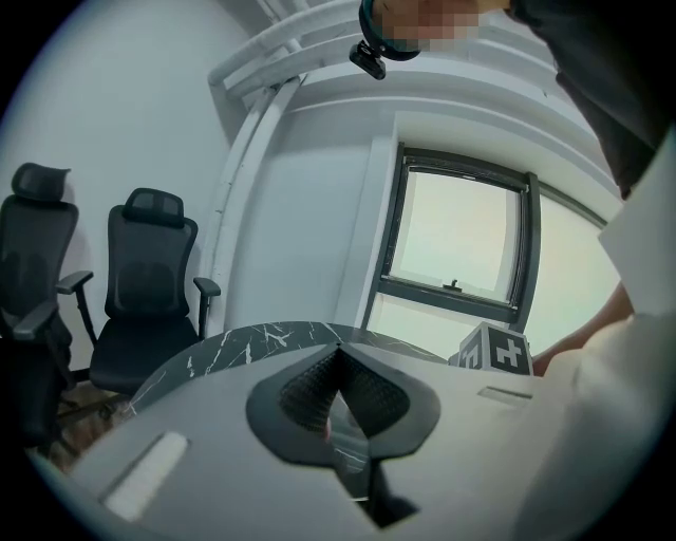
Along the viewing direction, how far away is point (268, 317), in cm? About 83.0 cm
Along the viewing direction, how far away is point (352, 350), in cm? About 9.5 cm
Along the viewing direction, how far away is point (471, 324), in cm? About 74.8 cm
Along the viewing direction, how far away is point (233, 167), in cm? About 68.3 cm
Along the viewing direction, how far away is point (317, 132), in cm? About 77.8 cm
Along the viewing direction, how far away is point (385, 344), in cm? About 52.7 cm
